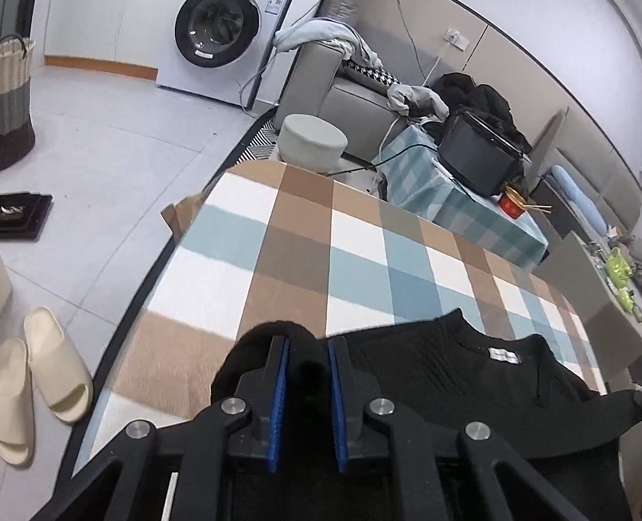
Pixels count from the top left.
At what distance from the camera does pixel 250,202 appear? Use millimetres. Leave out the unit. 363
What's the distance to the checked counter located at 299,246 from the camera position? Use millimetres. Leave out the unit. 342
What's the depth to pixel 456,41? Use millimetres. Leave out the unit. 2054
how far away is pixel 532,134 from the camera in this shot
Use millimetres. Leave out the unit. 2521
Depth to pixel 398,326, please. Use millimetres. Leave out the unit. 297
